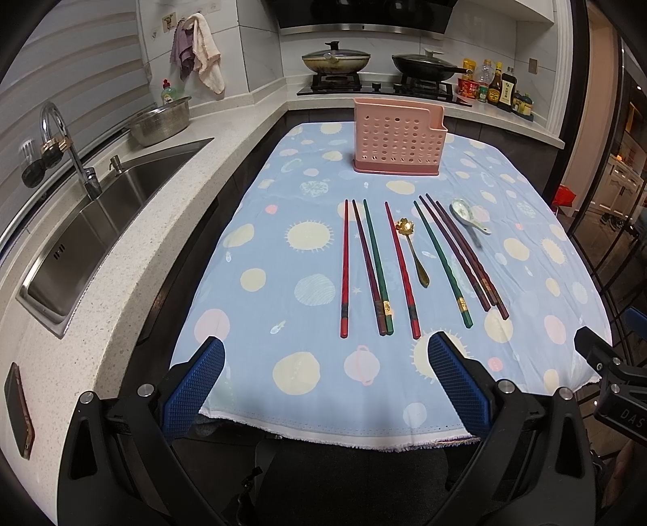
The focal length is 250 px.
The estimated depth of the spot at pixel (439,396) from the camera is 7.6 inches.
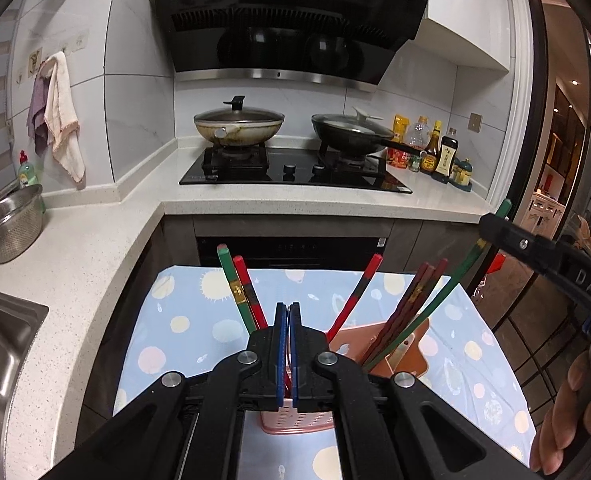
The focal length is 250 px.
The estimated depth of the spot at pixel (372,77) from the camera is 34.2 inches.
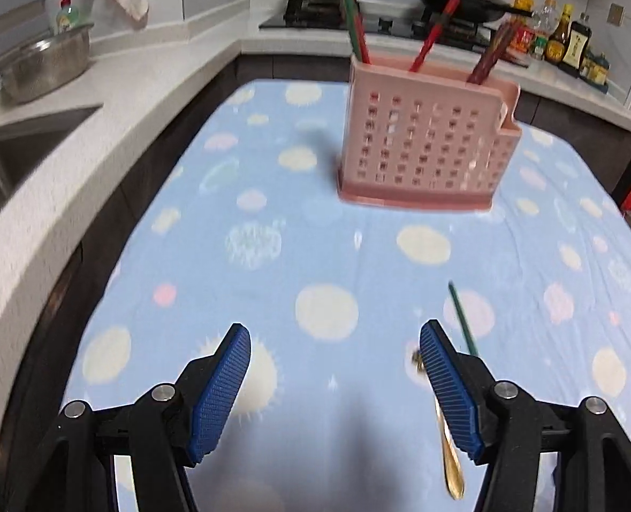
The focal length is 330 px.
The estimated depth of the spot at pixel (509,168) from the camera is 16.1 inches.
